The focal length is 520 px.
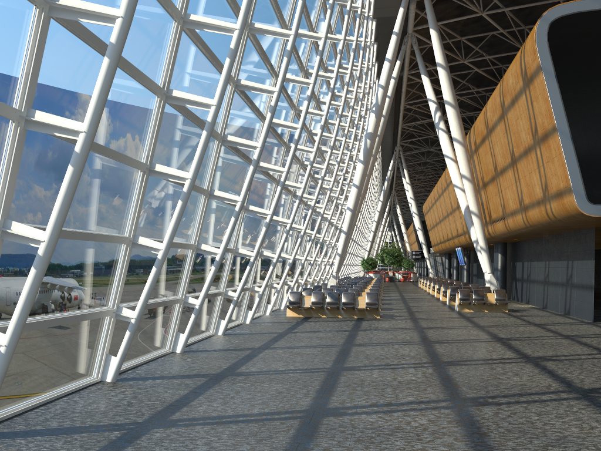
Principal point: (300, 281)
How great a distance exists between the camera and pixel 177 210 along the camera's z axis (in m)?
7.65

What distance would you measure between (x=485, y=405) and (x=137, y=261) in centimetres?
563

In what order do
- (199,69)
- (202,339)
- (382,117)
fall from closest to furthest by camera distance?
(199,69), (202,339), (382,117)

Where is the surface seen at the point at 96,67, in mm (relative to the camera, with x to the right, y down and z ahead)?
(-2400, -2516, 6089)

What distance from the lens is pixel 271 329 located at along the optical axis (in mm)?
14438

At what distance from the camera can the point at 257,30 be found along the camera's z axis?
10166 mm

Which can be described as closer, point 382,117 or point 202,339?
point 202,339

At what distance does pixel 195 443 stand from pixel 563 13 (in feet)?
45.6

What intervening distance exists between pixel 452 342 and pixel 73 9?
997 centimetres

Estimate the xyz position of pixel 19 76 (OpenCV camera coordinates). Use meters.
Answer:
(-2.71, -1.98, 5.00)

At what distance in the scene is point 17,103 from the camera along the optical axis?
16.6 ft

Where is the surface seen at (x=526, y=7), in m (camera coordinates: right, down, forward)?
(13.88, -16.83, 31.83)

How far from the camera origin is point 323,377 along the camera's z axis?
8257 mm

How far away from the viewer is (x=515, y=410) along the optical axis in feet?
21.1

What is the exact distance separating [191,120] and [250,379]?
14.8 ft

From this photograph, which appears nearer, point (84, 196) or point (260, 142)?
point (84, 196)

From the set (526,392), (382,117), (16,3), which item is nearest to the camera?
(16,3)

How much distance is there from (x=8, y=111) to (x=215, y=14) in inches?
198

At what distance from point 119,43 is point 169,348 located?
6894 mm

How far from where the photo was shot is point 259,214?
1304 cm

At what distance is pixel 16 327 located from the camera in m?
5.14

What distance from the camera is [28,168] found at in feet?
17.8

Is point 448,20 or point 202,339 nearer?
point 202,339
